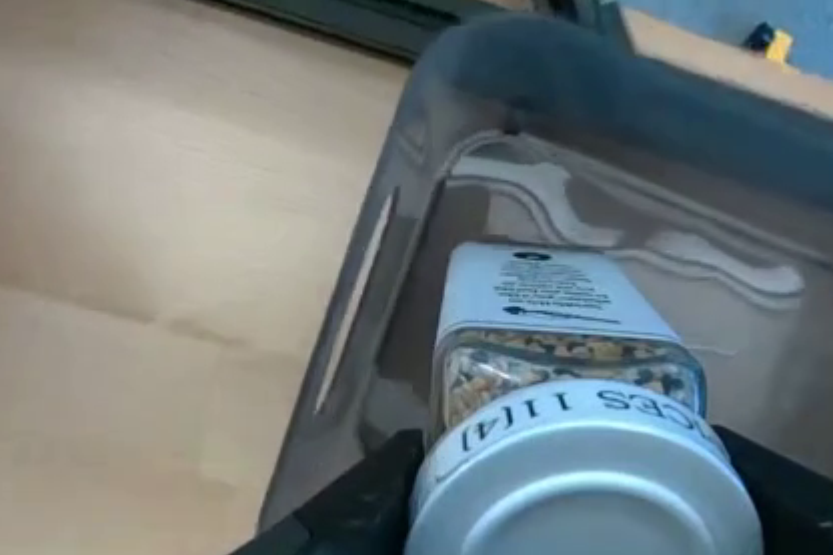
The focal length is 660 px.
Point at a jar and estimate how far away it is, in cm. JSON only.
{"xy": [583, 551], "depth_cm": 8.0}
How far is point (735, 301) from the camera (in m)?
0.229
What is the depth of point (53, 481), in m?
0.219
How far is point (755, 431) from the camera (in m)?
0.237
